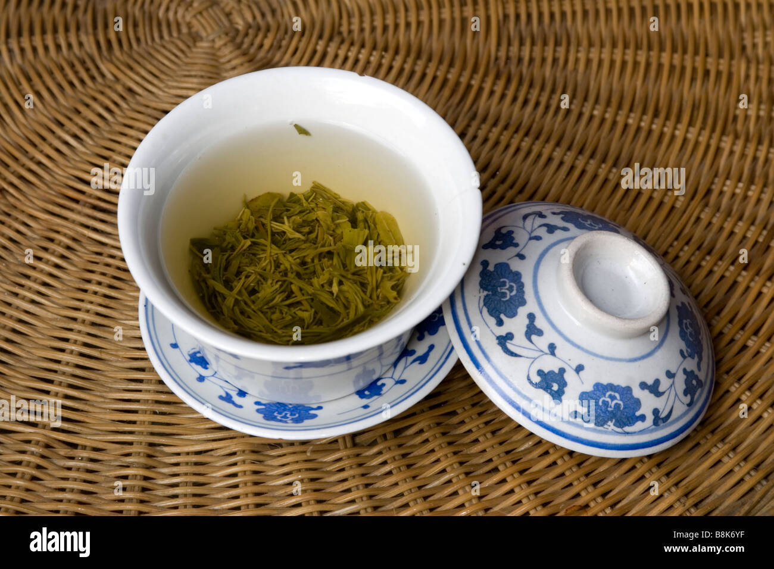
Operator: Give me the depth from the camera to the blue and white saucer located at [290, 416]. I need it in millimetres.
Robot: 314 millimetres.
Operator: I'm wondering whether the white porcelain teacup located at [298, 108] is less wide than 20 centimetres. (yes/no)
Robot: Yes.
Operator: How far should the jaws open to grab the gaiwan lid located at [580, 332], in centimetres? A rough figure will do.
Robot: 8 centimetres.
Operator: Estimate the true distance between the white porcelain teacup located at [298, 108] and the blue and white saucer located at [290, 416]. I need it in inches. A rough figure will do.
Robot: 4 inches.
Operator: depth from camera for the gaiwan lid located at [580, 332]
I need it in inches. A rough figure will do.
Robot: 12 inches.
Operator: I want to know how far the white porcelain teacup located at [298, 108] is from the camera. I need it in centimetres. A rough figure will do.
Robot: 33 centimetres.
